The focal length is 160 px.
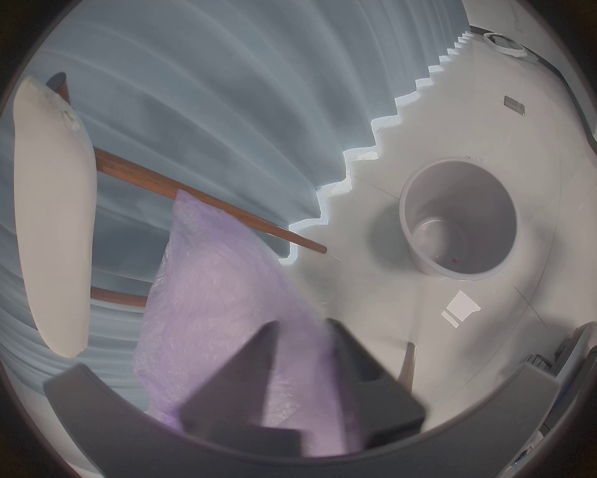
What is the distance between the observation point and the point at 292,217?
2.055 feet

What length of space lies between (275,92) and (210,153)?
8.12 inches

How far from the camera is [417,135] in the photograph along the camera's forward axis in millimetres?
488

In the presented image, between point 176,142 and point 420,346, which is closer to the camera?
point 176,142

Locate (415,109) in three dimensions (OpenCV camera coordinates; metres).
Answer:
(0.542, -0.602, 0.508)

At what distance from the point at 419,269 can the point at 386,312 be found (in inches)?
6.38

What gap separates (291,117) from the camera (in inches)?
13.94

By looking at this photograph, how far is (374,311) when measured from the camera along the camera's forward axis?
438 millimetres

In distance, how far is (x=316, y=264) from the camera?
603 mm

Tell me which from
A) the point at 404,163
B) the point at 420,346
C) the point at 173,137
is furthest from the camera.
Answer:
the point at 404,163

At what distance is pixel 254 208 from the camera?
53.6 cm

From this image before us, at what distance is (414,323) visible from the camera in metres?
0.362

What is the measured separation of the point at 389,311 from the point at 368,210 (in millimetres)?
341

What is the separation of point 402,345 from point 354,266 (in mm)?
287

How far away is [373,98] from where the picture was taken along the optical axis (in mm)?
487

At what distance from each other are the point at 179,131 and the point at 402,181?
0.673m

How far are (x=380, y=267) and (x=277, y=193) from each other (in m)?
0.395

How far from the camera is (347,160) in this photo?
2.161ft

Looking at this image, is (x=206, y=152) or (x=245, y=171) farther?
(x=245, y=171)

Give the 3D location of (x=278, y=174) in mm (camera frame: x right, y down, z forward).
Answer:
(-58, -188, 446)

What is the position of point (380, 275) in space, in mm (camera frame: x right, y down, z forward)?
(255, 111, 461)

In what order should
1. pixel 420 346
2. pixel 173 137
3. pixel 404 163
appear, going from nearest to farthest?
pixel 173 137, pixel 420 346, pixel 404 163
